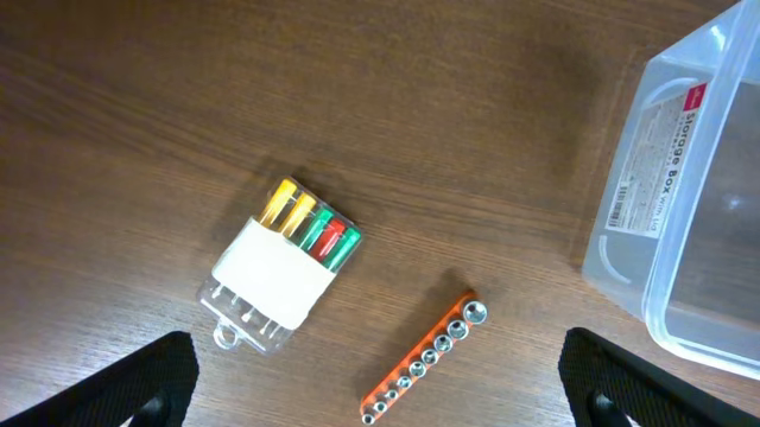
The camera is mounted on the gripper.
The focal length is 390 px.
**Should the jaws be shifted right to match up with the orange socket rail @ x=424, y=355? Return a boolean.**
true

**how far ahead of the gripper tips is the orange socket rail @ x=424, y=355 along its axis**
Close to 12.7 cm.

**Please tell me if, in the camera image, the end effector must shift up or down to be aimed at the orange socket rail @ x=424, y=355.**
Go down.

